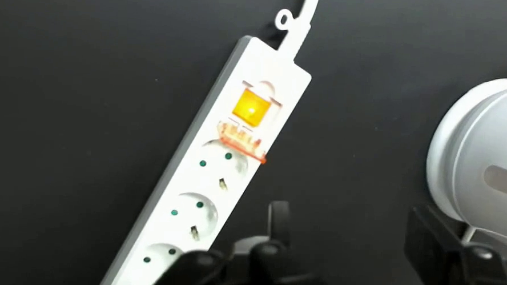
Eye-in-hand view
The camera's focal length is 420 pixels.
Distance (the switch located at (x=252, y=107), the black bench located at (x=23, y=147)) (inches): 6
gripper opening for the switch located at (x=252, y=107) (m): 0.02
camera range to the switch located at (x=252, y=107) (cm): 28
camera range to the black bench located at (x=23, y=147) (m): 0.28
